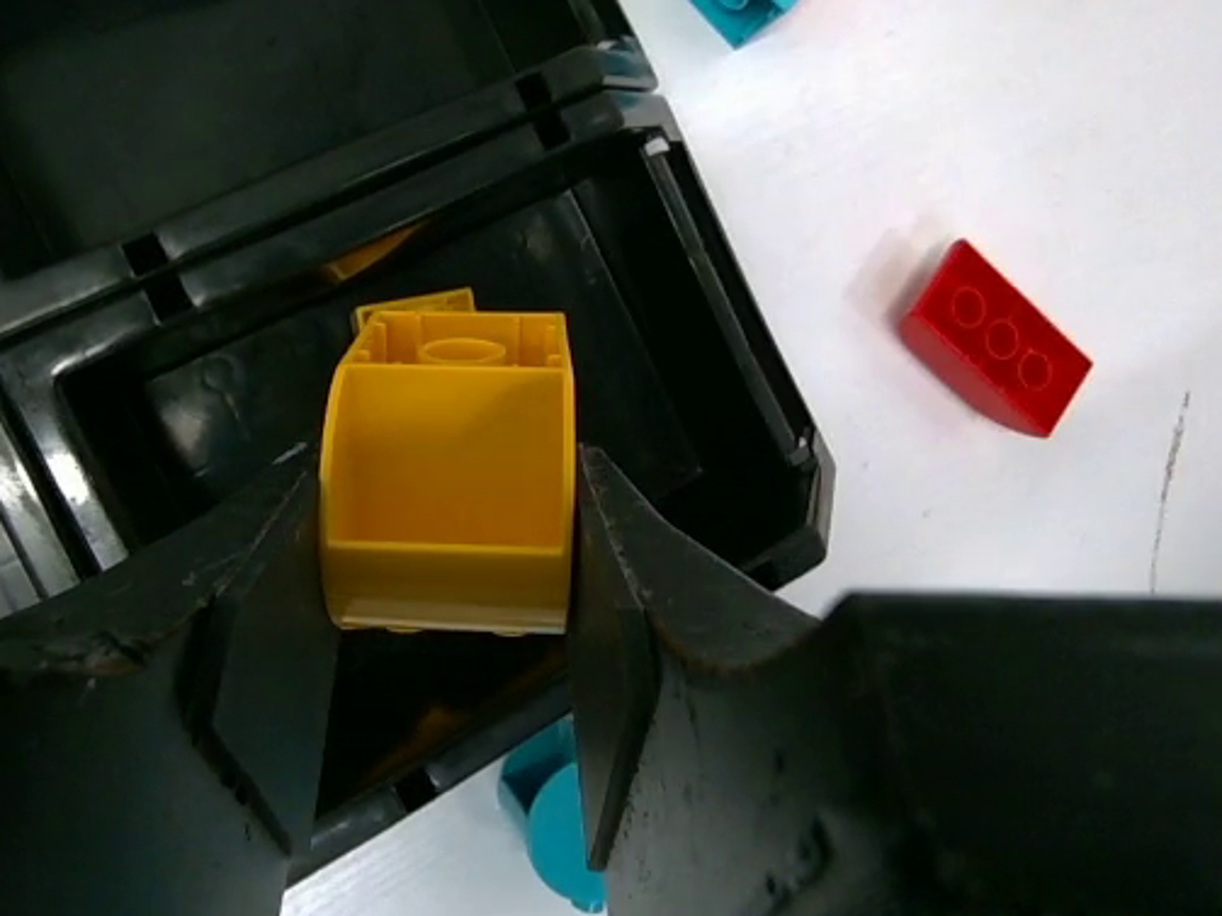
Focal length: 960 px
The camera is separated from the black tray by 261 mm.
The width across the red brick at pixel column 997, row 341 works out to 36 mm.
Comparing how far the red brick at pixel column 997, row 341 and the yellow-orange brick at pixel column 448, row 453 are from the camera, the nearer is the yellow-orange brick.
